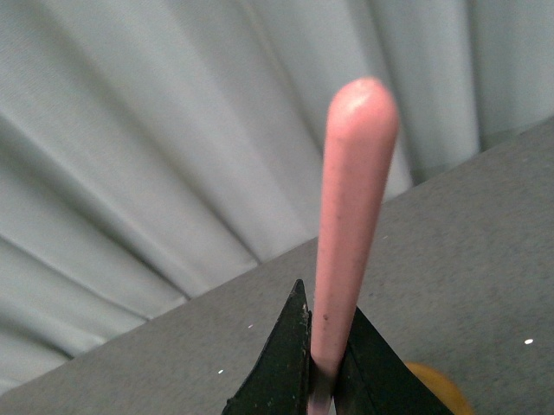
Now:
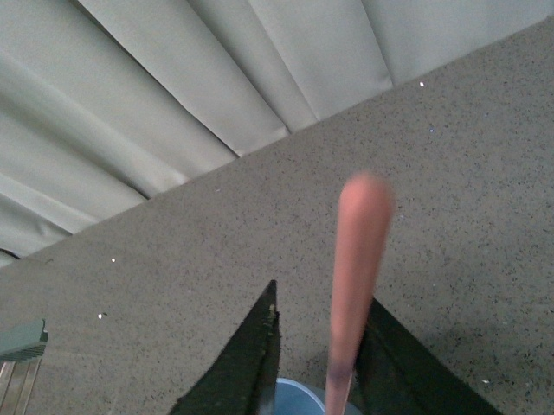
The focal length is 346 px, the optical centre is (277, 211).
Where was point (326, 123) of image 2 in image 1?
[213, 294]
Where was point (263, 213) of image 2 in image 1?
[163, 373]
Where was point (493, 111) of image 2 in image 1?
[313, 291]
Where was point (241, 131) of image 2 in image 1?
[147, 304]
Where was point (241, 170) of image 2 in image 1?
[149, 333]
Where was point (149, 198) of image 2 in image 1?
[72, 358]
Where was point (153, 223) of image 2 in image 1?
[72, 384]
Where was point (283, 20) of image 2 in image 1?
[166, 241]
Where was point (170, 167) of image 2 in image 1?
[91, 333]
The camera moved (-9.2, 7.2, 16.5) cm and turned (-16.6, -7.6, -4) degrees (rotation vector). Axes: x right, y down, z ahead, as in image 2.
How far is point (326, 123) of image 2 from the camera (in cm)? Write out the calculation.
Same point in image 1: (213, 294)
Lens distortion: small
Without the rotation = (213, 294) rotated by (16.6, 7.6, 4) degrees = (259, 189)
Disparity in x = 259 − 326 = -67 px
Pixels from centre = 259 − 277 = -18 px
Depth = (focal length × move right − pixels from centre × move ahead) / disparity = (346 × (-9.2) − (-18) × 16.5) / (-67) = (-3183.2 − (-297)) / (-67) = -2886.2 / (-67) = 43.1 cm
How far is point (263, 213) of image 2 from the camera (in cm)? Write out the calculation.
Same point in image 1: (163, 373)
Lens distortion: small
Without the rotation = (163, 373) rotated by (16.6, 7.6, 4) degrees = (213, 254)
Disparity in x = 213 − 263 = -50 px
Pixels from centre = 213 − 277 = -64 px
Depth = (focal length × move right − pixels from centre × move ahead) / disparity = (346 × (-9.2) − (-64) × 16.5) / (-50) = (-3183.2 − (-1056)) / (-50) = -2127.2 / (-50) = 42.5 cm
